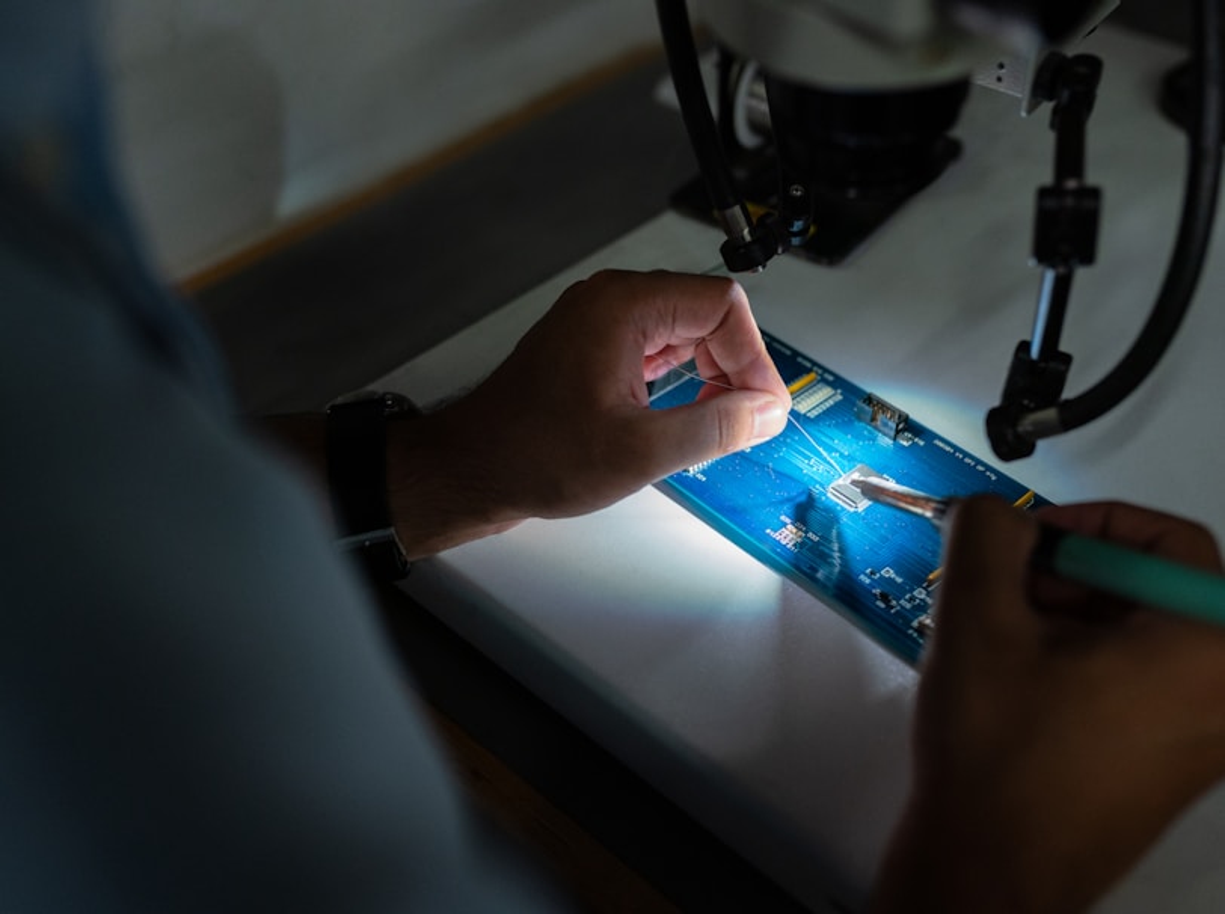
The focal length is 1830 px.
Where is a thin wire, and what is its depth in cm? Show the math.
Location: (732, 388)
Endpoints: (647, 353), (845, 474)
Span in the image = √((845 − 647)² + (474 − 353)²) = 232 px
Actual span ≈ 8.6 cm
Depth = focal length × actual span / span in the image = 1830 × 8.6 / 232 = 67.8 cm
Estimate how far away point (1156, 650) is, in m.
0.51
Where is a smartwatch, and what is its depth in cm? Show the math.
Location: (365, 480)
Endpoints: (359, 392), (371, 576)
Span in the image = √((371 − 359)² + (576 − 392)²) = 184 px
Actual span ≈ 6.6 cm
Depth = focal length × actual span / span in the image = 1830 × 6.6 / 184 = 65.6 cm
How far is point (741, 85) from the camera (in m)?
0.78
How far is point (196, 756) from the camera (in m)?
0.40
